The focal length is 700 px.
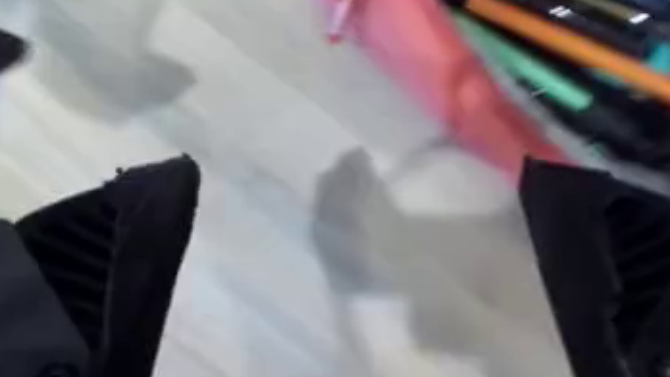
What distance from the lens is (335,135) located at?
38.1 cm

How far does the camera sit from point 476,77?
0.958ft

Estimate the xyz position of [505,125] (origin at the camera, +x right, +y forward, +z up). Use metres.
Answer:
(0.071, 0.292, 0.026)

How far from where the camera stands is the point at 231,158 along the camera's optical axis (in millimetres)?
397

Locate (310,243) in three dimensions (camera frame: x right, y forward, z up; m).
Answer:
(-0.013, 0.390, -0.030)

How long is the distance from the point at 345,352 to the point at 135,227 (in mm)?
249

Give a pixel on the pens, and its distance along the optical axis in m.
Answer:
[566,41], 0.317 m

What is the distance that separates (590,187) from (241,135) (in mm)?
259

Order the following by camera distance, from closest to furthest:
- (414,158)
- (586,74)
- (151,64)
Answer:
(586,74) → (414,158) → (151,64)

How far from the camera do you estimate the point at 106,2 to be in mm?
406

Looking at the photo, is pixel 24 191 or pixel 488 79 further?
pixel 24 191

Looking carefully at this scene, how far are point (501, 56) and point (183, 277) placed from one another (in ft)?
0.709

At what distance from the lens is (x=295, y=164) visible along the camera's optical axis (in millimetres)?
388

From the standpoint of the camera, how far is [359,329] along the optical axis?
38.9 centimetres

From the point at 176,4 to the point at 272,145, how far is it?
0.098m

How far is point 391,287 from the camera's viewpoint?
38.2 cm

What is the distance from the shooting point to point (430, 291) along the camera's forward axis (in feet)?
1.237

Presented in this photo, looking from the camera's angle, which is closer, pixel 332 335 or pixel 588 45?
pixel 588 45
